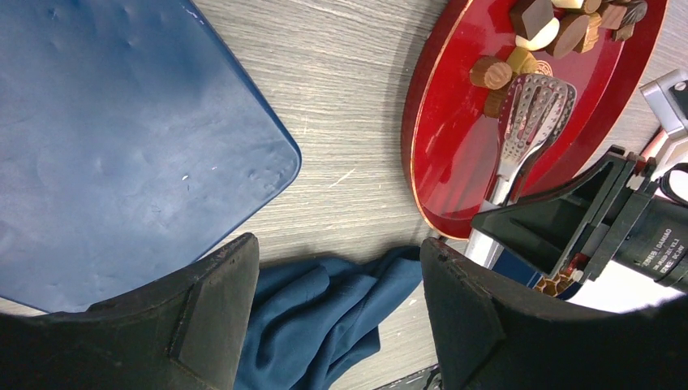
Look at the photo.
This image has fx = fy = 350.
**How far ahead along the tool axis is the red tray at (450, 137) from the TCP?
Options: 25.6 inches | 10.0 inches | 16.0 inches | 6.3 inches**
6.3 inches

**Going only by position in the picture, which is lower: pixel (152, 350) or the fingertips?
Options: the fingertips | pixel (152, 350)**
pixel (152, 350)

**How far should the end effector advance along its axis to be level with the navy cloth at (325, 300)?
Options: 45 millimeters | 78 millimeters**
45 millimeters

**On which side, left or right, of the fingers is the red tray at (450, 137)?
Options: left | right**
right

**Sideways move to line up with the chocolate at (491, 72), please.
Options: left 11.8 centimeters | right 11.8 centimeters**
right 11.8 centimeters

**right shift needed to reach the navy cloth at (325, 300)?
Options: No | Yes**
No

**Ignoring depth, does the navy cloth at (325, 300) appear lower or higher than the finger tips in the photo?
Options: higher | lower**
lower

